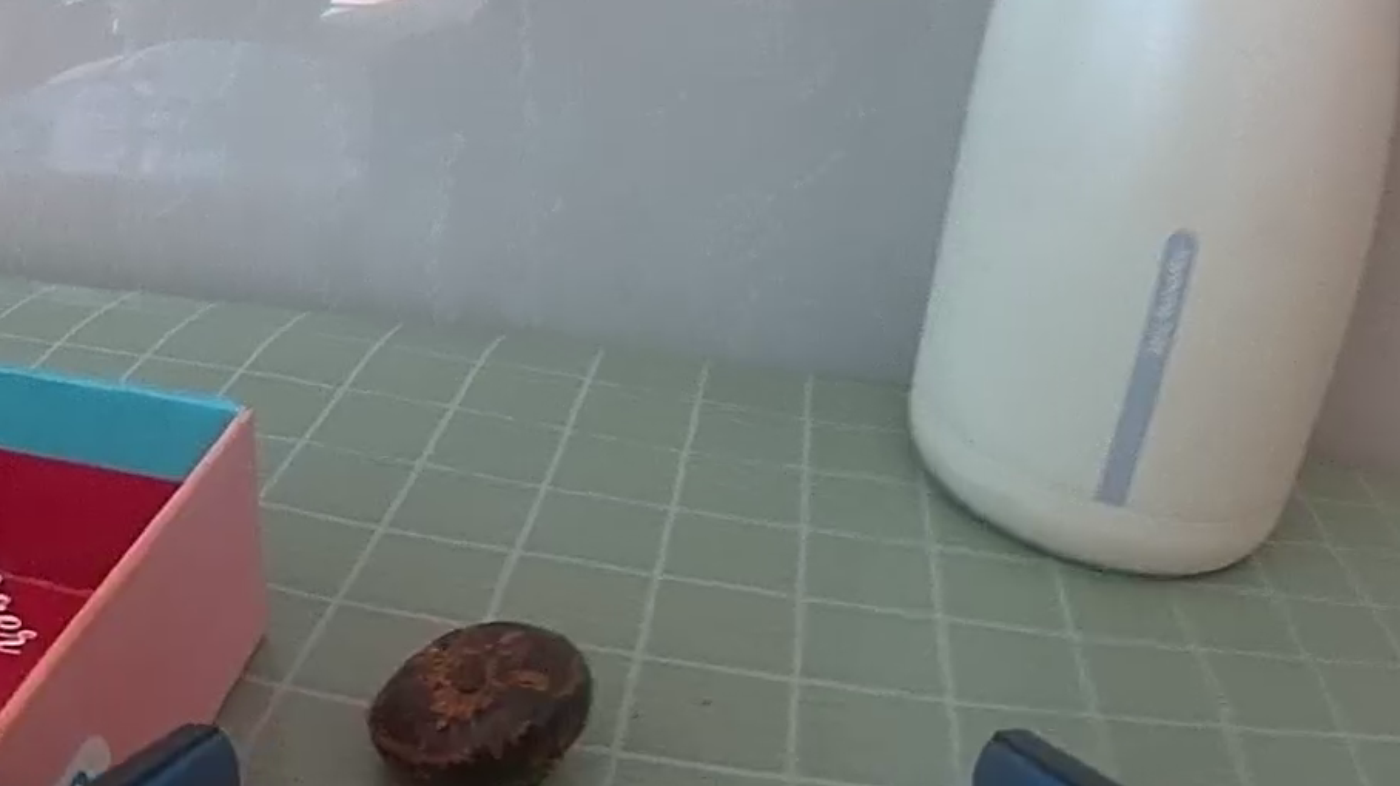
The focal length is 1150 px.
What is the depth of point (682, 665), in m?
0.262
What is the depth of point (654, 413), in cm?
37.1
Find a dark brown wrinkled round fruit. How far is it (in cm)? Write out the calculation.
Location: (480, 717)
Edges: (418, 785), (550, 632)
Apparent size = sqrt((550 - 418)**2 + (785 - 632)**2) = 202 px
Real size ~ 3.9 cm
Depth = focal length * real size / apparent size = 1150 * 3.9 / 202 = 22.2 cm
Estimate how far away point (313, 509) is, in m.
0.304
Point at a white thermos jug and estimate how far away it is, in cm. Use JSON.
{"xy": [1191, 57], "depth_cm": 24.9}
